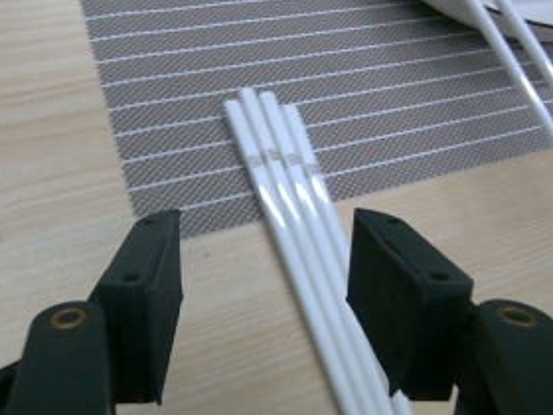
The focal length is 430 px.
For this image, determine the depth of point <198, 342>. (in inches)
5.9 in
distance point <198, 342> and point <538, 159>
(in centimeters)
19.0 cm
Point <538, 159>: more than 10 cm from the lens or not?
Yep
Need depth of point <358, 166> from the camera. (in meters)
0.197 m
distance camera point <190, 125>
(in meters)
0.183 m
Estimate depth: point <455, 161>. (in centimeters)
21.2 cm
